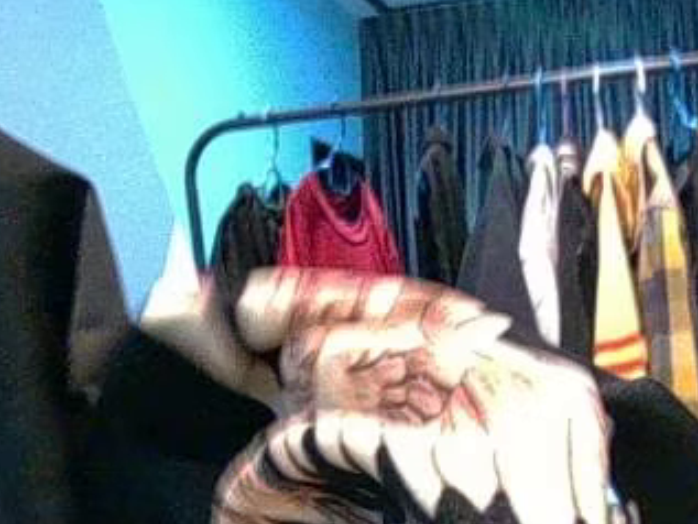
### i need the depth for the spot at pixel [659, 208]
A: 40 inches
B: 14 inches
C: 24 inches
A

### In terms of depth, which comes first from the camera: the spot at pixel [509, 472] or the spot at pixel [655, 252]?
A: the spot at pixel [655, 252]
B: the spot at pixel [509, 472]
B

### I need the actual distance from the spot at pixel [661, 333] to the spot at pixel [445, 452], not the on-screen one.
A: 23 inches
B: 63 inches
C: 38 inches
C

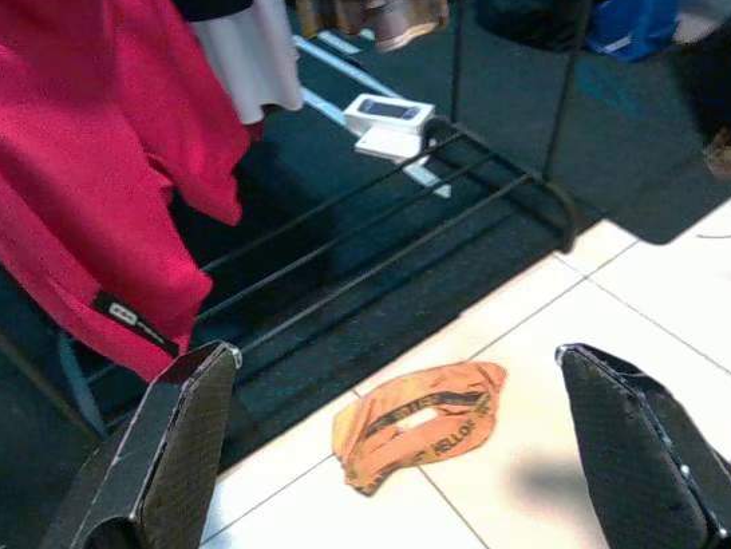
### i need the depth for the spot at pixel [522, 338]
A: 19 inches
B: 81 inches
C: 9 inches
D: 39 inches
D

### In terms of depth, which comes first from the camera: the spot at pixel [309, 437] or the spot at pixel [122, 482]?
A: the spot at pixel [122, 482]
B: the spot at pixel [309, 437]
A

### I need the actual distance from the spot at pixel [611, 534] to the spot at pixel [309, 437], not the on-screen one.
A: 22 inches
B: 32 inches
B

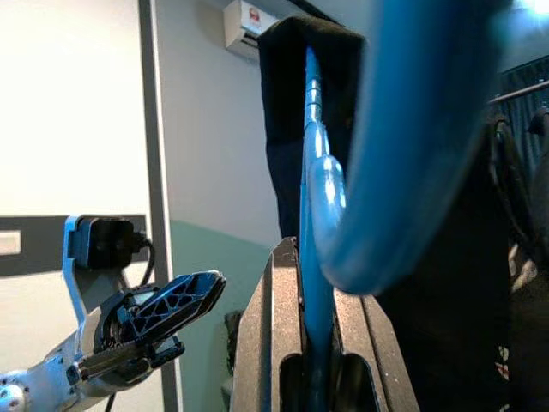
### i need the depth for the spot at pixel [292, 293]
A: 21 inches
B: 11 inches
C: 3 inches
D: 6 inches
C

